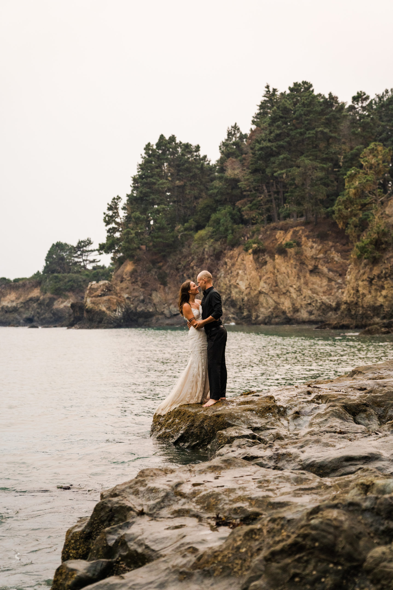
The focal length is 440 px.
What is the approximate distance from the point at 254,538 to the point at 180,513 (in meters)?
1.19

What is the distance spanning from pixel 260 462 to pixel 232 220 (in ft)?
231

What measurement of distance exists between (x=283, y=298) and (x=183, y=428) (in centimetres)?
5424

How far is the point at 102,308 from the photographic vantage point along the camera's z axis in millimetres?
77750

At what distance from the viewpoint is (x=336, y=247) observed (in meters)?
57.3

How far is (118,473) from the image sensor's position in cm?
727

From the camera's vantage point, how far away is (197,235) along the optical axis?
254 ft

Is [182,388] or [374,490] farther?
[182,388]

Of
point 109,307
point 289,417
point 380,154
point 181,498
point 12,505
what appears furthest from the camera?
point 109,307

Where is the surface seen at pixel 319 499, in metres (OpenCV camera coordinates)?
(0.99, 1.65, 3.57)

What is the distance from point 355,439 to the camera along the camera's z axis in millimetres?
6203

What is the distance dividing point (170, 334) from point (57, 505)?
4707 cm

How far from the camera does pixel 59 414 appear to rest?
41.1 feet

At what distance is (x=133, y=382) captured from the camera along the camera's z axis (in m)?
18.3

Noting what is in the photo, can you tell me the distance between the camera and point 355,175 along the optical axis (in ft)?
157

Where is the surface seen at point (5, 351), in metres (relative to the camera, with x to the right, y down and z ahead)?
(-16.38, 4.87, 38.03)

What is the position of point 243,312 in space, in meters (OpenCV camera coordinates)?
(7.20, 2.72, 68.31)

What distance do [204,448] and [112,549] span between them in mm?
4741

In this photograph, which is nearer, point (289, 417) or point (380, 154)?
point (289, 417)

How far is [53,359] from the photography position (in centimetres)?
2991

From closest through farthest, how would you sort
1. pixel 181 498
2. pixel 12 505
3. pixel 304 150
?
1. pixel 181 498
2. pixel 12 505
3. pixel 304 150

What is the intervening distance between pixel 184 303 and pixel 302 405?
3154 millimetres

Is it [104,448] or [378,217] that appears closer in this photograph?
[104,448]
